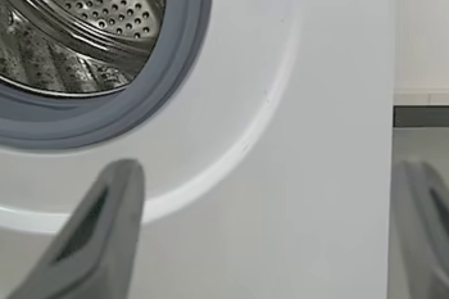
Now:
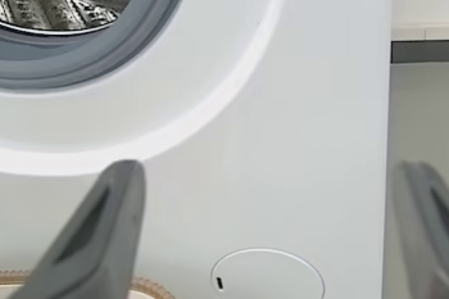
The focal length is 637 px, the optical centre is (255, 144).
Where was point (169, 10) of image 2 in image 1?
[182, 76]
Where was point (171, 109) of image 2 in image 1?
[179, 171]
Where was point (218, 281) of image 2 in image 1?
out of view
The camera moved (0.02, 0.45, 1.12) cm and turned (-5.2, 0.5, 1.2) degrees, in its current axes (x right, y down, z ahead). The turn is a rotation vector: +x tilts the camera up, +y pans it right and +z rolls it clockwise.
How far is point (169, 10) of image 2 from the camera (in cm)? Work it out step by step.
In image 1: (182, 76)
Lens distortion: small
Corrected for the turn = (182, 76) rotated by (5.2, -0.5, -1.2) degrees = (173, 18)
Shift in y = 18 - 10 = 8 px, too small to triangulate
Estimated depth ≈ 48.6 cm
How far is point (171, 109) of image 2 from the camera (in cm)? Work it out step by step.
In image 1: (179, 171)
Lens distortion: small
Corrected for the turn = (179, 171) rotated by (5.2, -0.5, -1.2) degrees = (173, 115)
Shift in y = 115 - 109 = 6 px, too small to triangulate
Estimated depth ≈ 53.4 cm
